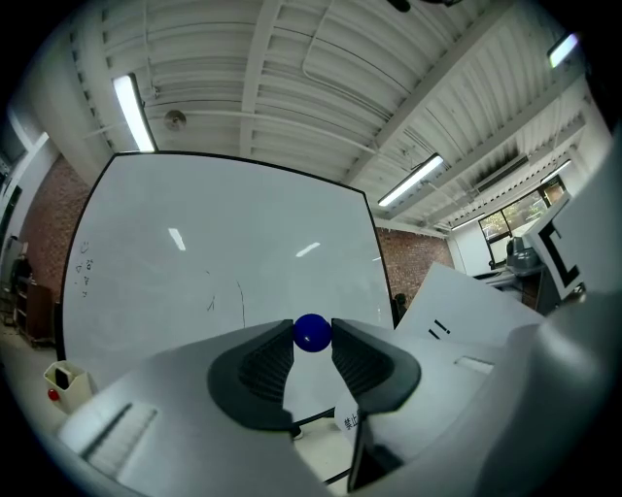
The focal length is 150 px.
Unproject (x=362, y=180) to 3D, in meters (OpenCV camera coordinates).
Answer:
(0.826, -1.102, 2.202)

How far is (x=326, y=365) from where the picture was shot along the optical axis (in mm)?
340

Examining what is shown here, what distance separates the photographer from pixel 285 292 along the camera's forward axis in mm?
388

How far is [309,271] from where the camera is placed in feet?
1.462

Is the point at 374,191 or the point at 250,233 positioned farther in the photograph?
the point at 374,191

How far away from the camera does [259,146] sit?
1.518 meters

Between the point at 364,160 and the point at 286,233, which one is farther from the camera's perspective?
the point at 364,160

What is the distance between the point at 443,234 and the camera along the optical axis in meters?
4.323

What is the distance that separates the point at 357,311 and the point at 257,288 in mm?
340

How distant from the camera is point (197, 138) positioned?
118.9 centimetres

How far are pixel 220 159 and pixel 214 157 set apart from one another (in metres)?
0.025

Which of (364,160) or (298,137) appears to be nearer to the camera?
(298,137)

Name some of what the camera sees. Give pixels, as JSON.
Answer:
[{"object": "paper", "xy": [467, 319]}, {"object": "small blue round magnet", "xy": [312, 332]}]

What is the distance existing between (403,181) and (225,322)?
7.674ft

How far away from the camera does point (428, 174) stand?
5.072 ft

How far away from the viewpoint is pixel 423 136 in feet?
4.517

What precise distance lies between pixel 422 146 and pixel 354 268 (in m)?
2.289

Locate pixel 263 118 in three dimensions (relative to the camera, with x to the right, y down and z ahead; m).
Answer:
(-0.428, -1.163, 1.038)
